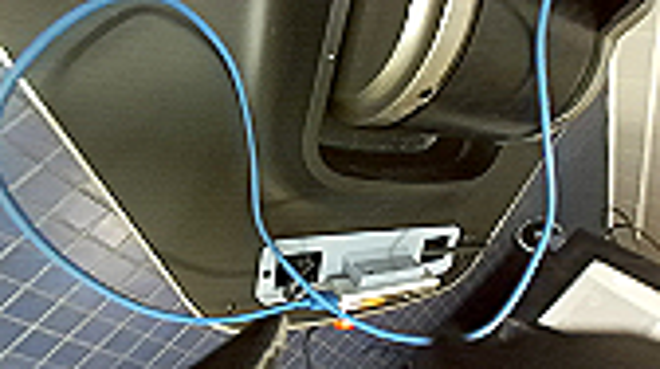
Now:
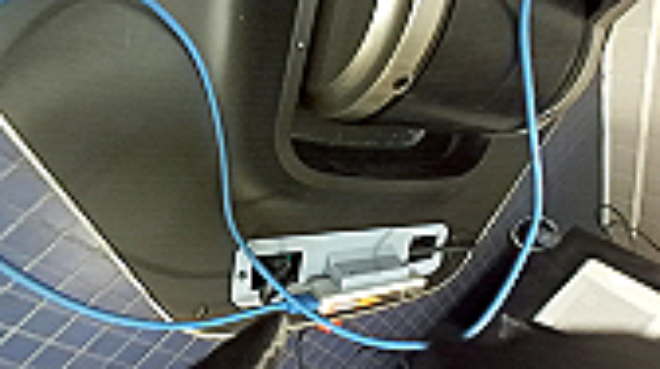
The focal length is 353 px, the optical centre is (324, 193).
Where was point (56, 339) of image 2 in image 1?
[75, 335]
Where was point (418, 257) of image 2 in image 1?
[432, 257]
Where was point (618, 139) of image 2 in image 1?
[625, 143]
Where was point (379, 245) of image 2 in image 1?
[394, 245]
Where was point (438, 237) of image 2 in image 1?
[450, 238]
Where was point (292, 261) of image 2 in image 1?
[314, 260]
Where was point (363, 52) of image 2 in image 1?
[390, 67]
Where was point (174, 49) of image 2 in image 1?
[211, 59]
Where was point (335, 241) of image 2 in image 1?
[354, 241]
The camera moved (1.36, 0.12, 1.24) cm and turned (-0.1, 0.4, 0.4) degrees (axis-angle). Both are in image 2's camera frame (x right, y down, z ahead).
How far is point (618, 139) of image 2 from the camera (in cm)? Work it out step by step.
Match in image 1: (625, 143)
Lens distortion: small
With the camera's turn undone = (625, 143) rotated by (0.1, -0.4, -0.4) degrees = (620, 141)
Shift in x = 620 - 618 = 2 px, too small to triangulate
Depth ~ 118.0 cm
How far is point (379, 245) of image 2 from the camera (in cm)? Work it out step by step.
Match in image 1: (394, 245)
Lens distortion: small
With the camera's turn undone = (394, 245) rotated by (0.1, -0.4, -0.4) degrees = (392, 244)
Shift in x = 392 - 379 = 13 px
Pixels from centre = 392 - 324 = 68 px
Depth = (focal length * move right - pixels from centre * move ahead) / shift = (353 * 1.36 - 68 * 1.24) / 13 = (480.08 - 84.32) / 13 = 395.76 / 13 = 30.4 cm
